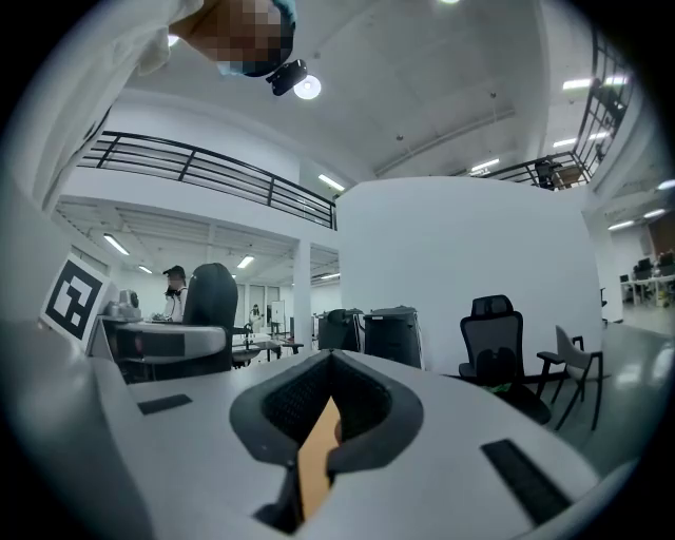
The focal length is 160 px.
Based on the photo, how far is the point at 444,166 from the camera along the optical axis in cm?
470.1

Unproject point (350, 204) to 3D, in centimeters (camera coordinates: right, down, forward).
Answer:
(27.3, -134.9, 310.4)

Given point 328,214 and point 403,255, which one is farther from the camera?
point 328,214

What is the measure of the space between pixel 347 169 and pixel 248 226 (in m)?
3.505

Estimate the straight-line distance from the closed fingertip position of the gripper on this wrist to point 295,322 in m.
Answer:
2.504

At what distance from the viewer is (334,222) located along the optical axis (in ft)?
11.466

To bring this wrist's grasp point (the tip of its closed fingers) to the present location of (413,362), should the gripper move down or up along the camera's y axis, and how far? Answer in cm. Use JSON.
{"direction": "down", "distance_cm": 88.1}

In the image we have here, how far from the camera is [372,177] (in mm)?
5166

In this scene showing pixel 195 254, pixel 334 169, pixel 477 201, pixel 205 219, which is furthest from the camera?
pixel 334 169

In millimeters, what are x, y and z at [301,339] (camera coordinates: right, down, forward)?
(-553, 1055, 2303)

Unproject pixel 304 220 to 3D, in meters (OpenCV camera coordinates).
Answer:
(-0.587, -0.878, 2.738)

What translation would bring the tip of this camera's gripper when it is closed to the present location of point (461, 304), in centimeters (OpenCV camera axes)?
(147.1, 34.9, 148.1)

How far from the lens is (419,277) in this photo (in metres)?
1.995

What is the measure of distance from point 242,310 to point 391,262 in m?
5.210

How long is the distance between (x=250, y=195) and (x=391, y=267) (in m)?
2.558

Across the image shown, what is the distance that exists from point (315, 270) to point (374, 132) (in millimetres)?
4632

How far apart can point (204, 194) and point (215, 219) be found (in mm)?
432

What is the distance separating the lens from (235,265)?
3.912m

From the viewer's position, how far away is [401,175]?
5358 millimetres

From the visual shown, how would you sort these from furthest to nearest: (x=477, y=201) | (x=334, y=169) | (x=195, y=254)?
(x=334, y=169) > (x=195, y=254) > (x=477, y=201)

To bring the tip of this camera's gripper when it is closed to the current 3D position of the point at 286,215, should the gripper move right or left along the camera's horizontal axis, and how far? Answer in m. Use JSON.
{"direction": "left", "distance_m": 0.843}

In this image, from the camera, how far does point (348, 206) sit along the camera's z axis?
3131 mm

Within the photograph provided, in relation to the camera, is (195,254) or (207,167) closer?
(207,167)

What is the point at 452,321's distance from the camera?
1613 millimetres

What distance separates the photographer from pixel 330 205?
3.539 m

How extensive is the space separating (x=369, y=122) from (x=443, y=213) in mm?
3790

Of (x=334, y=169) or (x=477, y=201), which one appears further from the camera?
(x=334, y=169)
